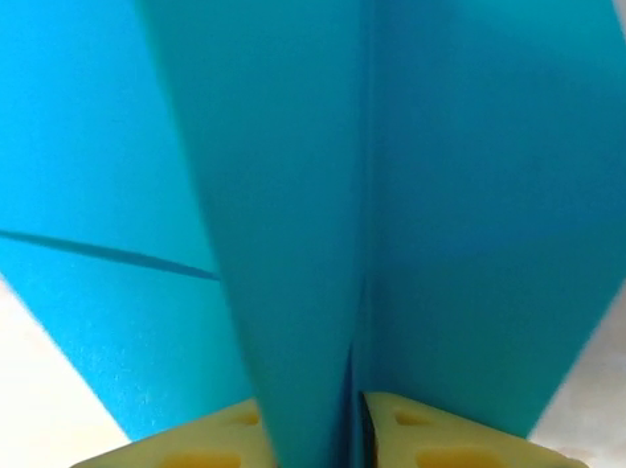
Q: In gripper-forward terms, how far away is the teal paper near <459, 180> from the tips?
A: Around 18 mm forward.
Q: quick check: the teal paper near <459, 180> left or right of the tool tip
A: Confirmed: right.
